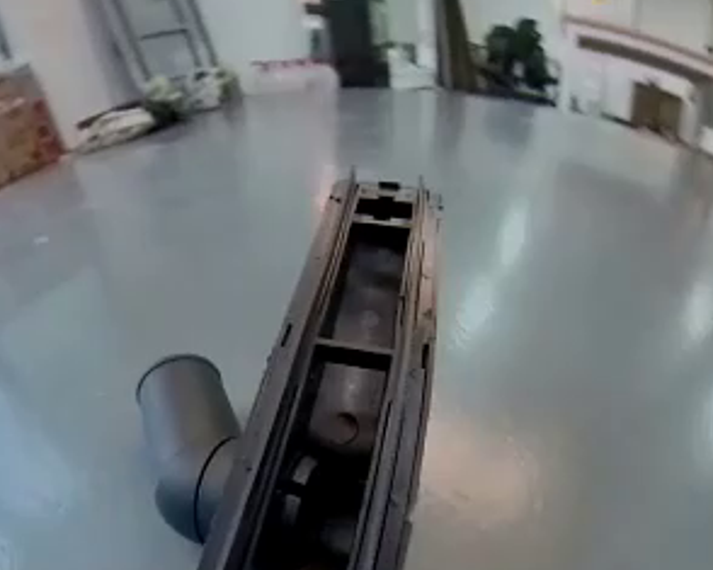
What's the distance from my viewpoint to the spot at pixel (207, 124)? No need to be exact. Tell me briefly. Maybe 128 cm.
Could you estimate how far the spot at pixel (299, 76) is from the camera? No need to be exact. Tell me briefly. 301 cm or so.
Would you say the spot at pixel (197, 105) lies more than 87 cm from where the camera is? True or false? true
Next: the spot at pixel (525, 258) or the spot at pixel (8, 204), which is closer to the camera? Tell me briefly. The spot at pixel (525, 258) is nearer the lens.
